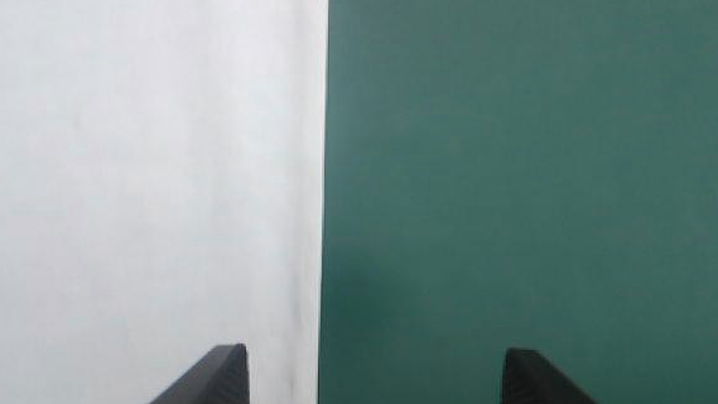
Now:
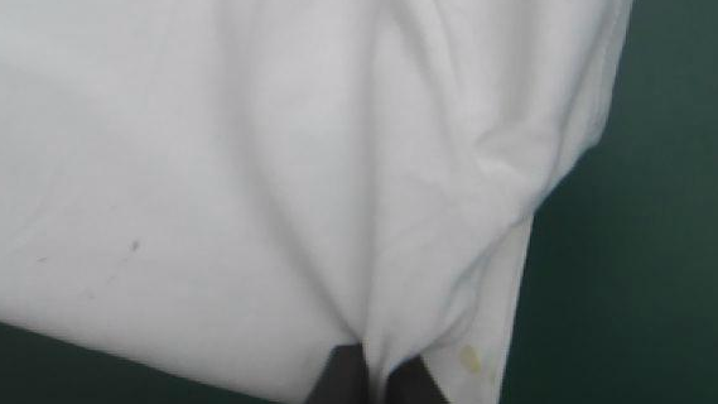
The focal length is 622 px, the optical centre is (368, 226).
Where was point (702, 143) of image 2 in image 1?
[369, 169]
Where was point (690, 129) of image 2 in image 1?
[359, 159]
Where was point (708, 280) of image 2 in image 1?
[386, 278]
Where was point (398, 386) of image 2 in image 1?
on the gripper
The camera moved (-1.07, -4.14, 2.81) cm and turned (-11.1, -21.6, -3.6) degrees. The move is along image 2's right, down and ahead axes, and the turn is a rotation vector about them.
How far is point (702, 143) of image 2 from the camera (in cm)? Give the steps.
Match in image 1: (369, 169)
Lens distortion: small
Corrected for the turn = (369, 169) rotated by (11.1, 21.6, 3.6) degrees = (630, 41)
Disparity in y = 41 - 143 = -102 px
Pixels from centre = 41 - 226 = -185 px
Depth = (focal length · move down - pixels from centre · move ahead) / disparity = (622 · (-4.14) - (-185) · 2.81) / (-102) = (-2575.08 - (-519.85)) / (-102) = -2055.23 / (-102) = 20.1 cm
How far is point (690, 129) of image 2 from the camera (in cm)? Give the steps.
Match in image 1: (359, 159)
Lens distortion: small
Corrected for the turn = (359, 159) rotated by (11.1, 21.6, 3.6) degrees = (619, 29)
Disparity in y = 29 - 129 = -100 px
Pixels from centre = 29 - 226 = -197 px
Depth = (focal length · move down - pixels from centre · move ahead) / disparity = (622 · (-4.14) - (-197) · 2.81) / (-100) = (-2575.08 - (-553.57)) / (-100) = -2021.51 / (-100) = 20.2 cm
